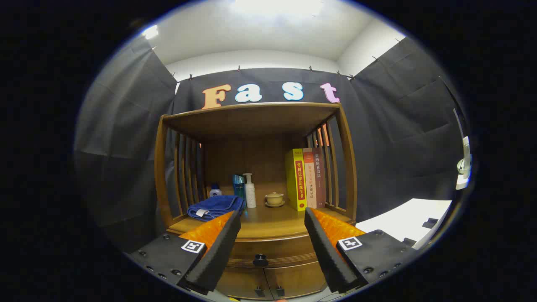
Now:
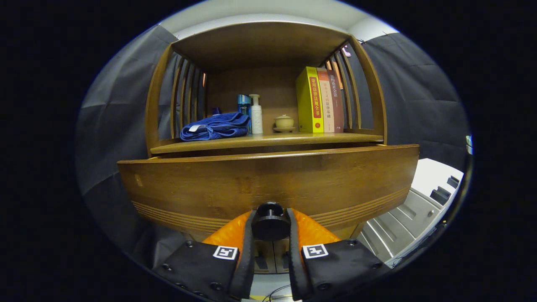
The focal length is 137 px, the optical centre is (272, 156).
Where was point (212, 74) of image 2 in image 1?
[207, 143]
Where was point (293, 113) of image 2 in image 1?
[282, 187]
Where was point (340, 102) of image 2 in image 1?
[323, 180]
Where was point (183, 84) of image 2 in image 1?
[183, 161]
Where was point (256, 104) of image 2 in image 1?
[249, 182]
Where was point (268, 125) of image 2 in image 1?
[261, 199]
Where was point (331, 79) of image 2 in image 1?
[316, 160]
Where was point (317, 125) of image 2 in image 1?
[301, 205]
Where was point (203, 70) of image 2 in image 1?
[198, 140]
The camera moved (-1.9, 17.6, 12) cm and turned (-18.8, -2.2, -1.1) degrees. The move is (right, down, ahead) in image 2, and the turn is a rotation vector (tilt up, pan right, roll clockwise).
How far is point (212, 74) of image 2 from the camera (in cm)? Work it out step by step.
Same point in image 1: (207, 143)
Lens distortion: too large to triangulate
Depth by eye ≈ 55.1 cm
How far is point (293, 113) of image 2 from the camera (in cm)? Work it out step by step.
Same point in image 1: (282, 187)
Lens distortion: too large to triangulate
Depth by eye ≈ 61.5 cm
